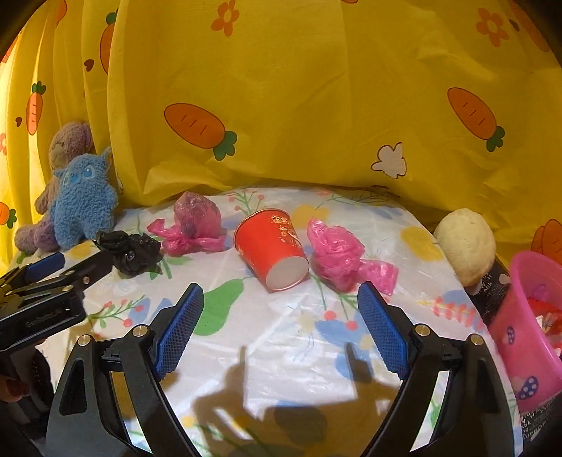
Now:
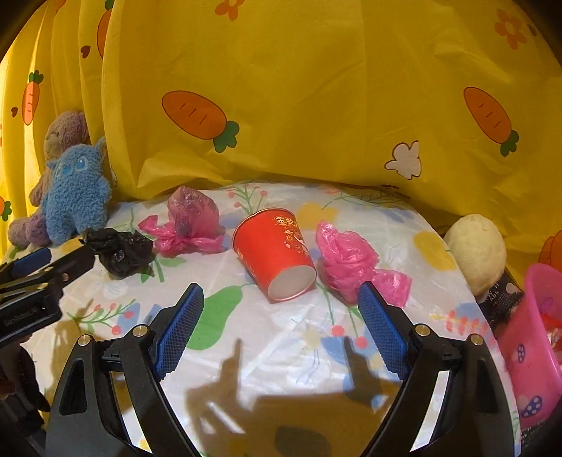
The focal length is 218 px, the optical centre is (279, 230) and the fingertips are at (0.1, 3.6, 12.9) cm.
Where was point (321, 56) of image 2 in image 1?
[308, 69]
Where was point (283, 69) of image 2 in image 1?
[275, 82]
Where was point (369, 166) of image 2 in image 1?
[356, 168]
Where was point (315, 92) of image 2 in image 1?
[304, 103]
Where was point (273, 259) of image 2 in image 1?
[270, 253]
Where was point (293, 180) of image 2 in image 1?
[288, 184]
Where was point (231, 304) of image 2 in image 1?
[233, 295]
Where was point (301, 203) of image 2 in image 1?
[296, 205]
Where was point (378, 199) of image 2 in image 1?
[368, 199]
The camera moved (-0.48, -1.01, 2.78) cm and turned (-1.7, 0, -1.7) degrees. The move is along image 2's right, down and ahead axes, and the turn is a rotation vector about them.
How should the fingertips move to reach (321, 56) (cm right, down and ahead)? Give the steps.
Same point in image 1: (308, 69)
Lens distortion: too large to triangulate
Depth by eye ≈ 19.2 cm
Right of the camera ≈ 5.0 cm
Down from the camera ≈ -20.6 cm
From the fingertips = (right, down, depth) - fingertips = (5.0, -20.6, 19.2) - (0.1, 3.6, 12.9) = (4.9, -24.2, 6.3) cm
Between the fingers? no
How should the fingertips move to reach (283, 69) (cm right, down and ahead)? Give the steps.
Same point in image 1: (275, 82)
Lens distortion: too large to triangulate
Depth by eye ≈ 22.6 cm
Right of the camera ≈ 0.5 cm
Down from the camera ≈ -20.9 cm
From the fingertips = (right, down, depth) - fingertips = (0.5, -20.9, 22.6) - (0.1, 3.6, 12.9) = (0.4, -24.5, 9.7) cm
Between the fingers? no
